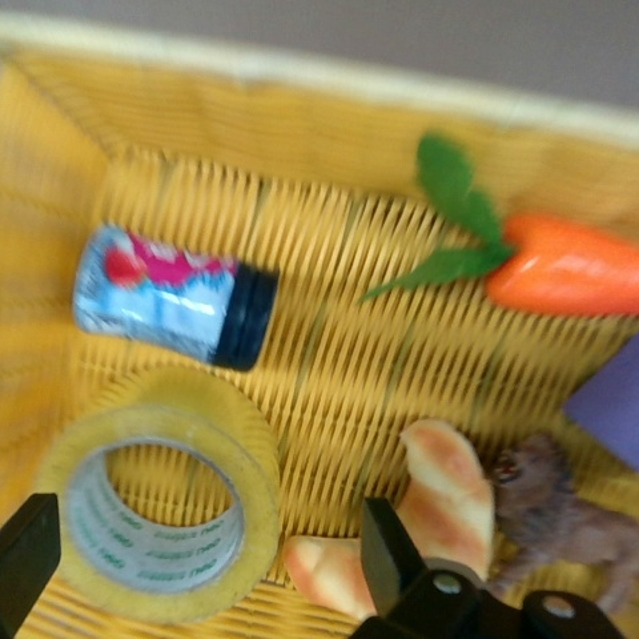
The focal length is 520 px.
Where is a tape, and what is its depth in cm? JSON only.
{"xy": [250, 467], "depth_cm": 21.8}
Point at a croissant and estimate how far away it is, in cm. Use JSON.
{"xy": [446, 493], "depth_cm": 23.8}
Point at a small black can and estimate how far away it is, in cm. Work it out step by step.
Position in the image: (172, 296)
Opposite edges: (78, 271), (266, 325)
Apparent span = √((266 - 78)² + (325 - 271)²) = 196 px
Physical span ≈ 7.8 cm
Distance = focal length × physical span / apparent span = 520 × 7.8 / 196 = 20.7 cm
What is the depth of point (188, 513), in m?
0.28
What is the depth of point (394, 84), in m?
0.17
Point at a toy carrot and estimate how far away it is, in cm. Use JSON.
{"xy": [579, 266], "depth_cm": 20.7}
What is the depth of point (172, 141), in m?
0.22
